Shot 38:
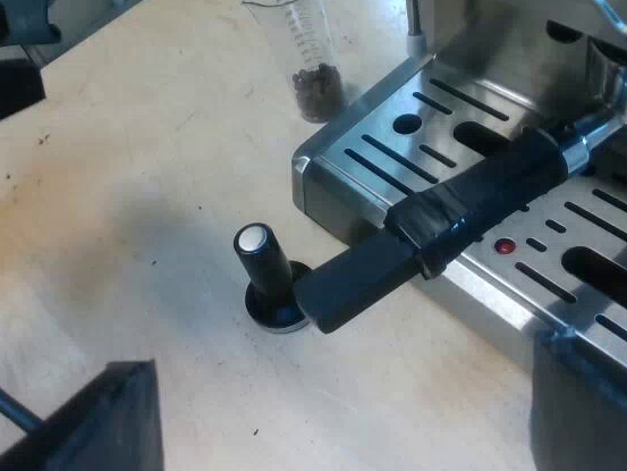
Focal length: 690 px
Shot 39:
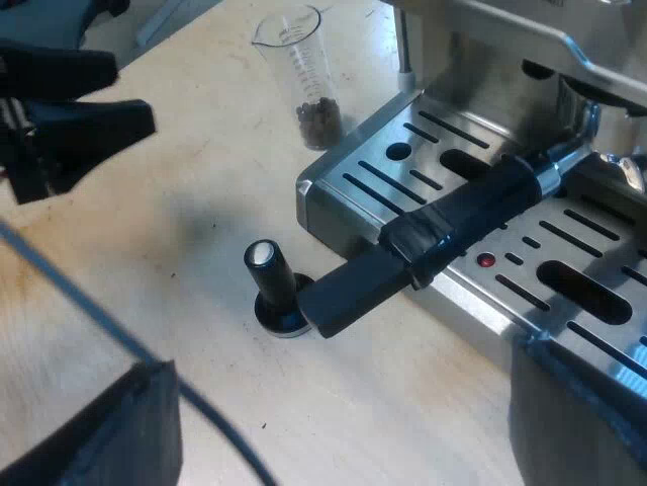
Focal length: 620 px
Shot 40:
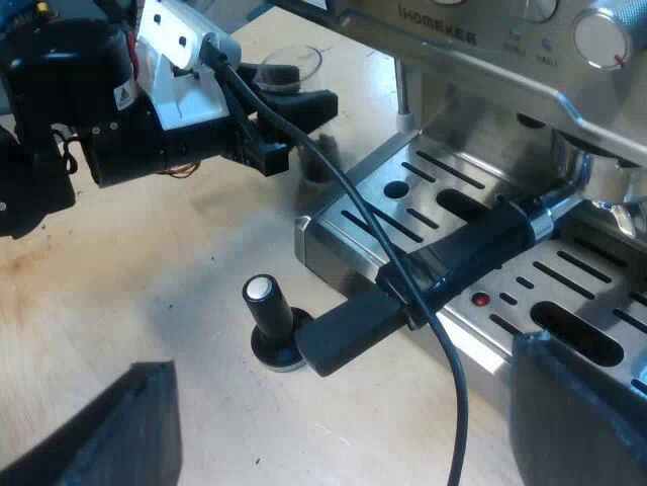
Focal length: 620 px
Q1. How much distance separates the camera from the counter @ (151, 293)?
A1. 20.4 inches

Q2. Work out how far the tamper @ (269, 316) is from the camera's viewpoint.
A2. 16.3 inches

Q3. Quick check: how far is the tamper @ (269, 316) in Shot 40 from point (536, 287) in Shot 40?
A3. 6.8 inches

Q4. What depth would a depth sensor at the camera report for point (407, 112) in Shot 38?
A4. 17.9 inches

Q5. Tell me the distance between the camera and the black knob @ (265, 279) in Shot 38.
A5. 16.5 inches

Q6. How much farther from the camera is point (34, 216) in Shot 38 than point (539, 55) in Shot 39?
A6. 13.8 inches

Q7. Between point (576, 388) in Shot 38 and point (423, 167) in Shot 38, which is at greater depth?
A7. point (423, 167) in Shot 38

